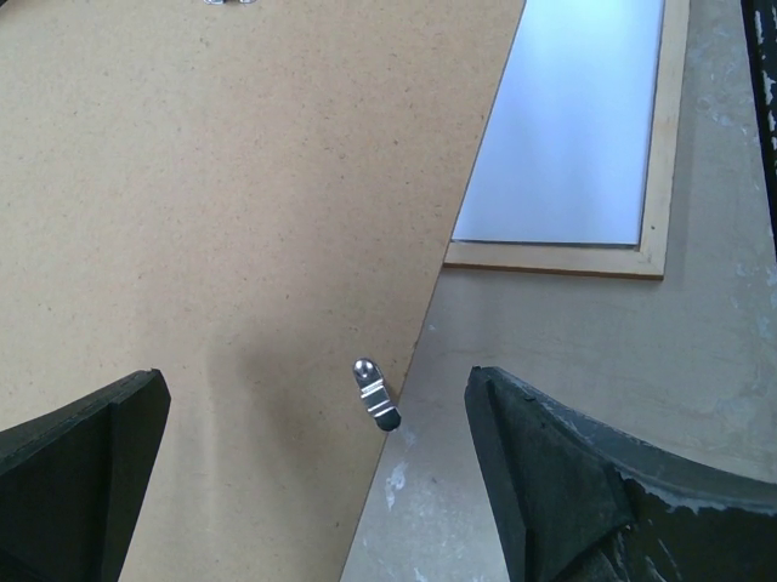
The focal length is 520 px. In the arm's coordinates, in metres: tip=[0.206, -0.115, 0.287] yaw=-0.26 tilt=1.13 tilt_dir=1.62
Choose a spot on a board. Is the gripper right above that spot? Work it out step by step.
Board: at (126, 218)
Going straight down, the gripper lands at: (317, 384)
Offset right in the image ≈ -0.067 m
Offset up in the image ≈ 0.056 m
Image right, in the arm's axes = (cos(yaw), sin(yaw)) = (cos(-0.26), sin(-0.26)) = (0.966, -0.257)
Image up, in the arm's axes = (-sin(yaw), cos(yaw)) = (0.257, 0.966)
Move = offset right × image right + offset up × image up = -0.067 × (0.966, -0.257) + 0.056 × (0.257, 0.966) = (-0.050, 0.071) m
Target = tip + move = (0.206, -0.115) + (-0.050, 0.071) = (0.156, -0.044) m
Length of the move = √((-0.050)² + 0.071²) = 0.087 m
Lined up (within 0.02 m)? 0.087 ≥ 0.02, so no
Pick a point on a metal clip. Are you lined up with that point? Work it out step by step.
Metal clip: at (372, 391)
Going straight down, the gripper lands at: (317, 384)
Offset right in the image ≈ 0.018 m
Offset up in the image ≈ -0.002 m
Image right, in the arm's axes = (cos(yaw), sin(yaw)) = (cos(-0.26), sin(-0.26)) = (0.966, -0.257)
Image up, in the arm's axes = (-sin(yaw), cos(yaw)) = (0.257, 0.966)
Move = offset right × image right + offset up × image up = 0.018 × (0.966, -0.257) + (-0.002) × (0.257, 0.966) = (0.017, -0.007) m
Target = tip + move = (0.206, -0.115) + (0.017, -0.007) = (0.223, -0.122) m
Length of the move = √(0.017² + (-0.007)²) = 0.018 m
Lined up (within 0.02 m)? 0.018 < 0.02, so yes
